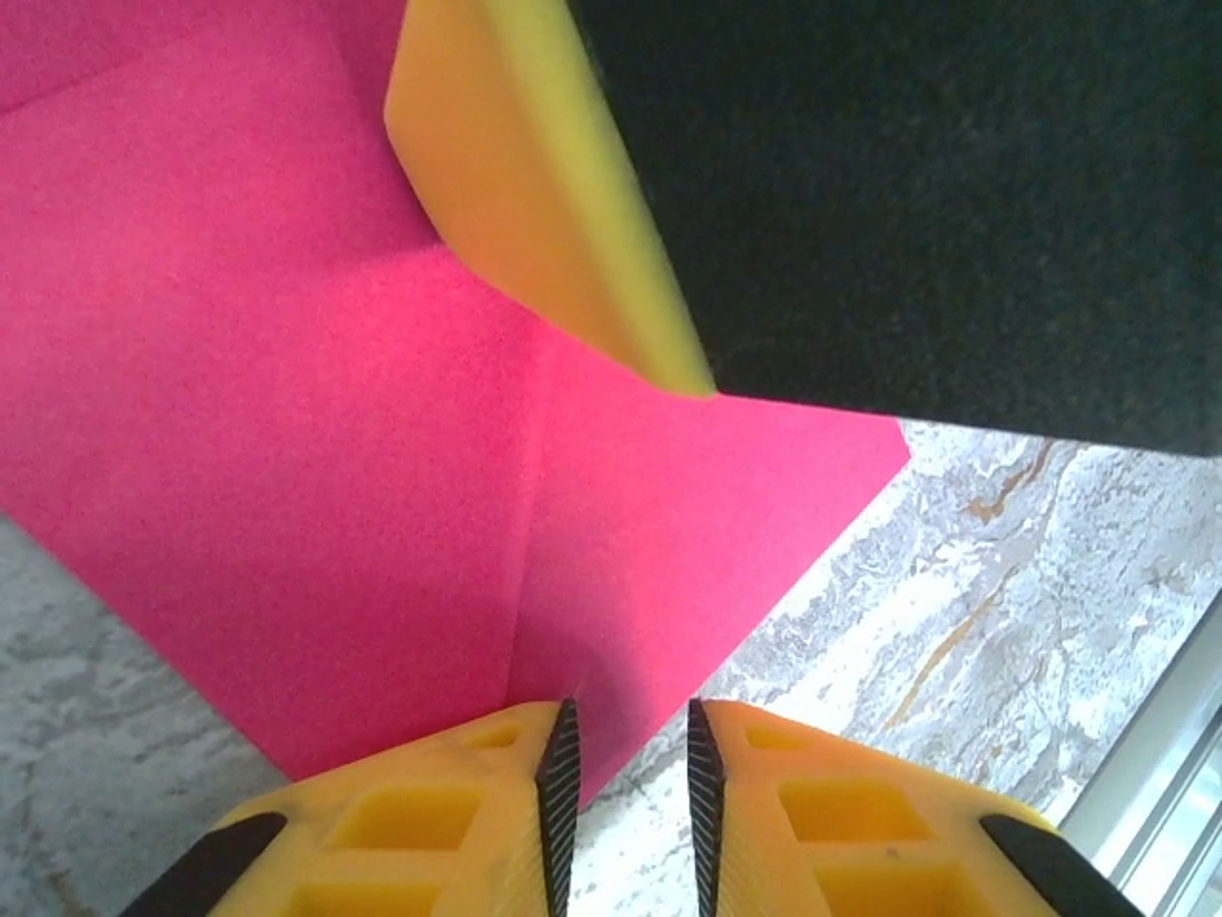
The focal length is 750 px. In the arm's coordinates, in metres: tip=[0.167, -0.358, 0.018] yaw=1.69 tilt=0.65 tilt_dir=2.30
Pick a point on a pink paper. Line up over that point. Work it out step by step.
Pink paper: at (388, 514)
Going straight down, the gripper lands at: (607, 724)
Offset right in the image: about -0.028 m
Offset up in the image: about 0.030 m
Image right, in the arm's axes = (cos(yaw), sin(yaw)) = (cos(1.69), sin(1.69)) = (-0.119, 0.993)
Image up, in the arm's axes = (-sin(yaw), cos(yaw)) = (-0.993, -0.119)
Move = offset right * image right + offset up * image up = -0.028 * (-0.119, 0.993) + 0.030 * (-0.993, -0.119) = (-0.026, -0.031) m
New position = tip + move = (0.167, -0.358) + (-0.026, -0.031) = (0.141, -0.389) m
Distance to move = sqrt((-0.026)^2 + (-0.031)^2) = 0.040 m
Lined up before the move (within 0.02 m)? 0.040 >= 0.02, so no
